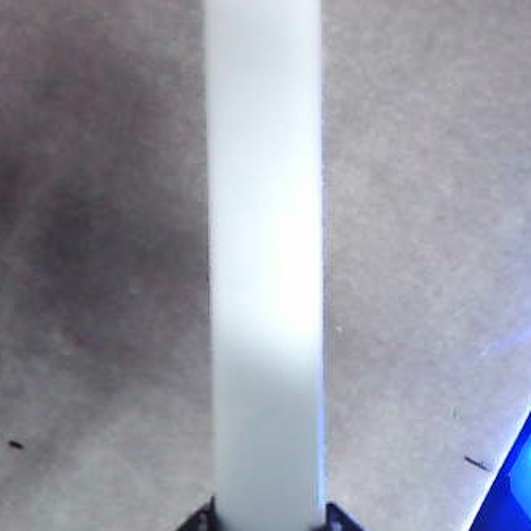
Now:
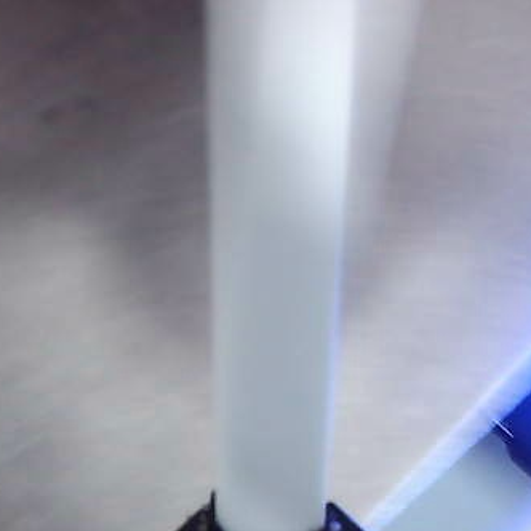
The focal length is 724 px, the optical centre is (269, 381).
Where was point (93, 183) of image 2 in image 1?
[35, 502]
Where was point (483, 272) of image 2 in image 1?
[368, 498]
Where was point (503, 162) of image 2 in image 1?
[354, 412]
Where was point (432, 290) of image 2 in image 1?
hidden
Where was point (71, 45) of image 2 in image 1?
[0, 403]
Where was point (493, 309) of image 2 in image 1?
[385, 526]
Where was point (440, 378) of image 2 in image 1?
out of view
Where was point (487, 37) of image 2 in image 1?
hidden
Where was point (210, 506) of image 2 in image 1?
on the gripper
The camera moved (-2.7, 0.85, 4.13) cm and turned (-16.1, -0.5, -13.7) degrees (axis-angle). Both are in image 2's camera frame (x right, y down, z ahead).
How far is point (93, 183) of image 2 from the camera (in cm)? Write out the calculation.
In image 1: (35, 502)
Lens distortion: small
Corrected for the turn = (35, 502) rotated by (16.1, 0.5, 13.7) degrees = (43, 241)
Shift in y = 241 - 183 = 58 px
Pixels from centre = 241 - 381 = -140 px
Depth = (focal length × move down - pixels from centre × move ahead) / shift = (724 × 0.85 - (-140) × 4.13) / 58 = (615.4 - (-578.2)) / 58 = 1193.6 / 58 = 20.6 cm
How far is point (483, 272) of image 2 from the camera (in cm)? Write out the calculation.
In image 1: (368, 498)
Lens distortion: small
Corrected for the turn = (368, 498) rotated by (16.1, 0.5, 13.7) degrees = (367, 316)
Shift in x = 367 - 483 = -116 px
Pixels from centre = 367 - 269 = 98 px
Depth = (focal length × move right - pixels from centre × move ahead) / shift = (724 × (-2.7) - 98 × 4.13) / (-116) = (-1954.8 - 404.74) / (-116) = -2359.54 / (-116) = 20.3 cm
